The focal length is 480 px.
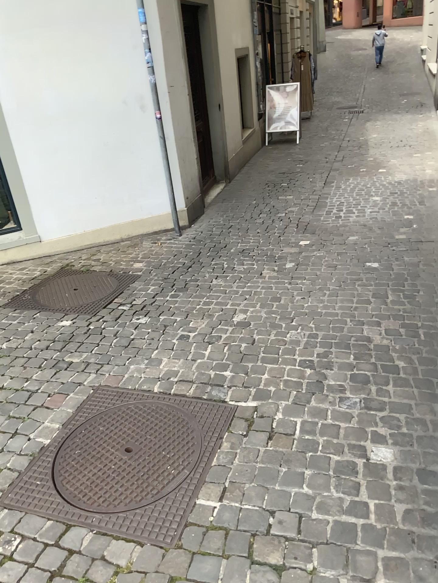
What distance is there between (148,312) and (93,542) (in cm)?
185

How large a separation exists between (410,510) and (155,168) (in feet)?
13.1

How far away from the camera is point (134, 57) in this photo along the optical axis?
4480 millimetres

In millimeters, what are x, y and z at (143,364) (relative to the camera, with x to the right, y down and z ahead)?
(-430, 459, 2805)

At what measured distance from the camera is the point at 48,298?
150 inches

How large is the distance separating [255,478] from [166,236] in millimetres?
3385

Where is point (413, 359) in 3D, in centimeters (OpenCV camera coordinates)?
(104, 40, 259)

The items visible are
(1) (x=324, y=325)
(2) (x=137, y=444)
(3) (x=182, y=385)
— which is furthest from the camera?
(1) (x=324, y=325)

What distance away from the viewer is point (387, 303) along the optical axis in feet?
10.6

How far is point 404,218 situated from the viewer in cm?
489

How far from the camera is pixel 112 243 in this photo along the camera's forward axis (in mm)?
4938

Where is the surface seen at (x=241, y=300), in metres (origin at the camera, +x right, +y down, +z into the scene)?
(0.17, 0.11, 3.48)

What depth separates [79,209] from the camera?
15.7ft

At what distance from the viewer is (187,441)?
2.19 metres

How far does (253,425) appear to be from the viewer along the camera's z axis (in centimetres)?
223

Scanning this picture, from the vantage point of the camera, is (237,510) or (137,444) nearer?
(237,510)

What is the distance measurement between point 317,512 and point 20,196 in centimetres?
385

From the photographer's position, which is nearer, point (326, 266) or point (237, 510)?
point (237, 510)

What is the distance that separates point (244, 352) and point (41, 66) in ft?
10.3

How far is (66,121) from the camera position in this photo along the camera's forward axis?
174 inches

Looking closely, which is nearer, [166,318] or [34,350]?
[34,350]

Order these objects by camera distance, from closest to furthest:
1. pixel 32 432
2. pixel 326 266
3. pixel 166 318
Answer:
1. pixel 32 432
2. pixel 166 318
3. pixel 326 266

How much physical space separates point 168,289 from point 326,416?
6.20ft
